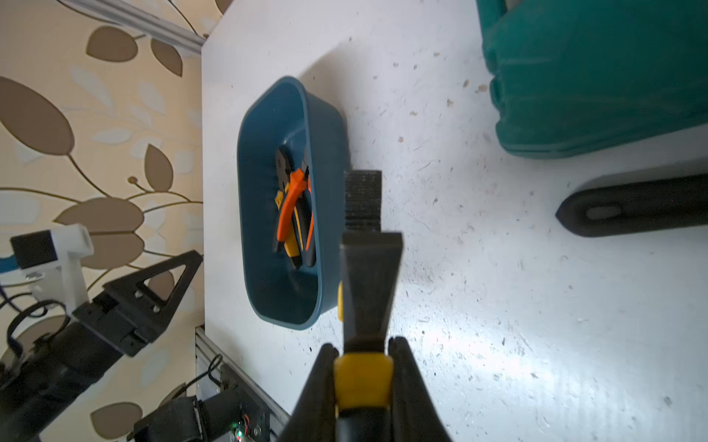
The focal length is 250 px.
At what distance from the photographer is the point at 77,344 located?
232mm

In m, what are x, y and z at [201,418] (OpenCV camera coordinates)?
(-0.267, 0.320, 0.421)

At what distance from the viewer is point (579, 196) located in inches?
5.66

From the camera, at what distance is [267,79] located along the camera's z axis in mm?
404

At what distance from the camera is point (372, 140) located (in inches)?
10.25

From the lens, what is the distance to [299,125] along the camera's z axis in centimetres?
33.8

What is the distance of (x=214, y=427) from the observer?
43.2cm

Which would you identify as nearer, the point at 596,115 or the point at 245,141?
the point at 596,115

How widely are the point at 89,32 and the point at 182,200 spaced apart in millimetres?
387

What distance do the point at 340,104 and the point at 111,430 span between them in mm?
871

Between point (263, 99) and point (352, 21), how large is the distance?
131mm

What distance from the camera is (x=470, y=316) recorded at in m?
0.20

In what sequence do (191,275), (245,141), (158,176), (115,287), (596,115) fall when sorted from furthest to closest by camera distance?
(158,176)
(245,141)
(191,275)
(115,287)
(596,115)

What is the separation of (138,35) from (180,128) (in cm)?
21.4

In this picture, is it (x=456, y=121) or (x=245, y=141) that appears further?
(x=245, y=141)

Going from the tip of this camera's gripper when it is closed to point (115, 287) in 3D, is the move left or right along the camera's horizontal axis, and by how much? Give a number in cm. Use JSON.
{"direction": "left", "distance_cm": 24.1}

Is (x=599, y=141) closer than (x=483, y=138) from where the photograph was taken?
Yes

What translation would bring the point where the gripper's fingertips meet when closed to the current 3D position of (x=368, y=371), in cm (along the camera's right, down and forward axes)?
(0.2, -1.1, -2.8)

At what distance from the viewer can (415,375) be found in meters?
0.07

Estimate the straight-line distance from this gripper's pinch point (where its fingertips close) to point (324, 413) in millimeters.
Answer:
36

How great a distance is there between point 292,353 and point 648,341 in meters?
0.37

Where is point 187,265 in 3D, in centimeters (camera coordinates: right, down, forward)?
(-20.3, 5.4, 29.3)

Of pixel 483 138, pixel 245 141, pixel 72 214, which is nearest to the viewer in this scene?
pixel 483 138

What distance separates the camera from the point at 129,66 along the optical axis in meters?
0.60

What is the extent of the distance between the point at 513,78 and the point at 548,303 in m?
0.14

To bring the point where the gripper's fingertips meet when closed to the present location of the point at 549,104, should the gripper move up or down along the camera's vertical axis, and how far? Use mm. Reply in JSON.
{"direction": "up", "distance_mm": 102}

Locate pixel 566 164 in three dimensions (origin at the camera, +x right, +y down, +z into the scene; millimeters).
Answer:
(132, -31, 158)
